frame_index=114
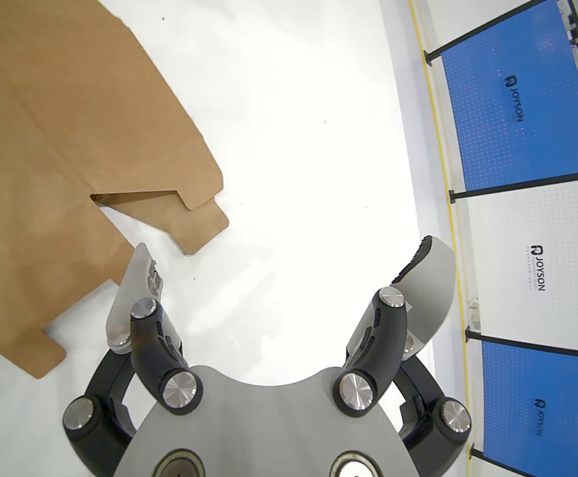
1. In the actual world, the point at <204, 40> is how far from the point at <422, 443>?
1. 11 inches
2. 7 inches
1
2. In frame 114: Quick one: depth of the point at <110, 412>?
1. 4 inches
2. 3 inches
2
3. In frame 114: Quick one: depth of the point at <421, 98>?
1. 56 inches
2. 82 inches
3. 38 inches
2
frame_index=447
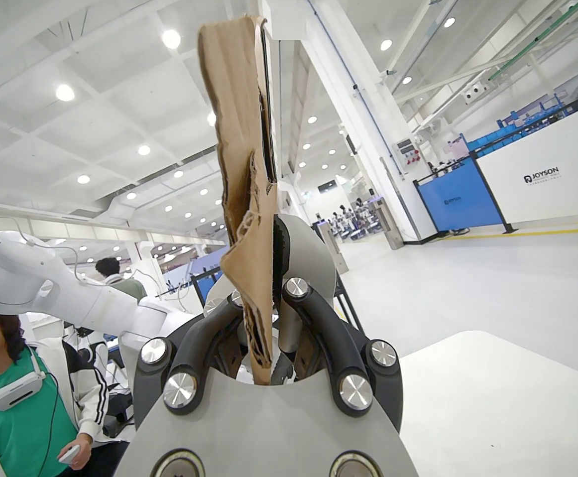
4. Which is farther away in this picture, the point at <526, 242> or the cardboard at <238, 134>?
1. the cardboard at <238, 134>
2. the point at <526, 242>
2
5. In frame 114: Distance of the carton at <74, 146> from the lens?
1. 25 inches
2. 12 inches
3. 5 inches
3
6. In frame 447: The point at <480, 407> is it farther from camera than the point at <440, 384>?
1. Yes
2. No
2
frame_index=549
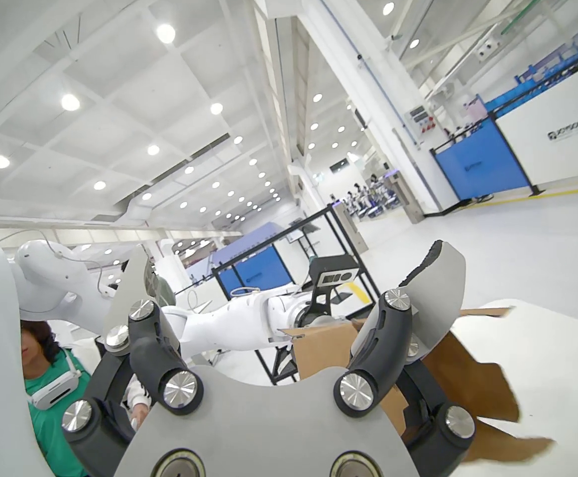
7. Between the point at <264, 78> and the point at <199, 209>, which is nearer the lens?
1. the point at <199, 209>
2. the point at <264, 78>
2
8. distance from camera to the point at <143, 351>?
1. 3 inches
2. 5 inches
1
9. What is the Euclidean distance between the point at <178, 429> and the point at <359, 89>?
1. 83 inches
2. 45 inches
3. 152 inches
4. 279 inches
3
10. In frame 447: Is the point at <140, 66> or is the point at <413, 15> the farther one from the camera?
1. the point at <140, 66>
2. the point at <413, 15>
2
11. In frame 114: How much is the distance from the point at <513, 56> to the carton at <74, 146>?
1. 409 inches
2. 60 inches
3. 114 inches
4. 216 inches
3
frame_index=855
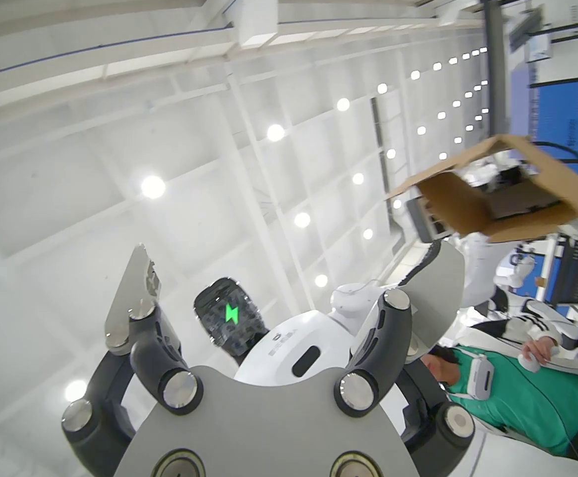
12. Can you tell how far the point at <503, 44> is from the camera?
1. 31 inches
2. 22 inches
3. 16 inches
1
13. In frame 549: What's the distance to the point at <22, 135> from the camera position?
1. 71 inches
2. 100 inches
2
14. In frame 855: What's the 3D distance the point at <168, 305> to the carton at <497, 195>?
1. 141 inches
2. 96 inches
1
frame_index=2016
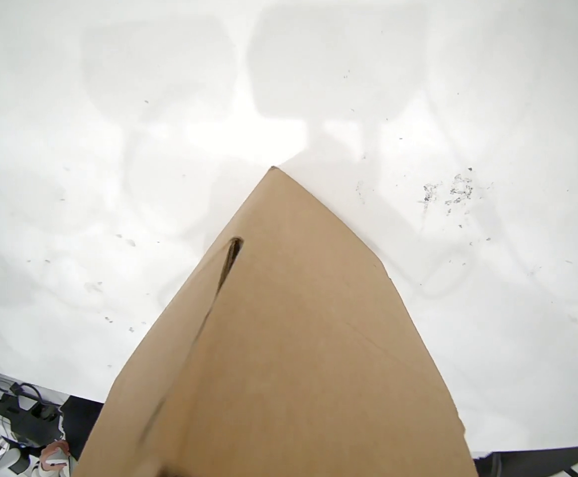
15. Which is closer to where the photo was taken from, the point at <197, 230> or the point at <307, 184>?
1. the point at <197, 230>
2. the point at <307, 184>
2
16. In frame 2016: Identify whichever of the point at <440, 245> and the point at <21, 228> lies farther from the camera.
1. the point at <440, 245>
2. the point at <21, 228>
2
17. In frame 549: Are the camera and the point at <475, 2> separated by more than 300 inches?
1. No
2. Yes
1
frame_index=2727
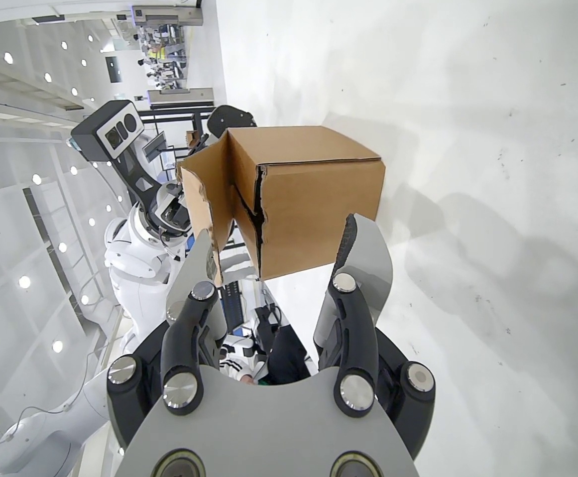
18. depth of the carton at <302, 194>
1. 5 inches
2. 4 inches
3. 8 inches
1
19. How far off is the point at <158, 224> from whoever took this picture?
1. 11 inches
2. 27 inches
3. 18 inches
1
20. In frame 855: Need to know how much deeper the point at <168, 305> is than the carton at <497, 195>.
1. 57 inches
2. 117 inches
2
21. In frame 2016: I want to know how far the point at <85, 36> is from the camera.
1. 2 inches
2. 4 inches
2
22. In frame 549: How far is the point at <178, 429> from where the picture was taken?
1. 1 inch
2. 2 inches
2
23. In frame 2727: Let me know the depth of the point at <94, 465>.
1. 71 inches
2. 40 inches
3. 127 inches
3
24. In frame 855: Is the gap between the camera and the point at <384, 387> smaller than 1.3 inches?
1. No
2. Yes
1
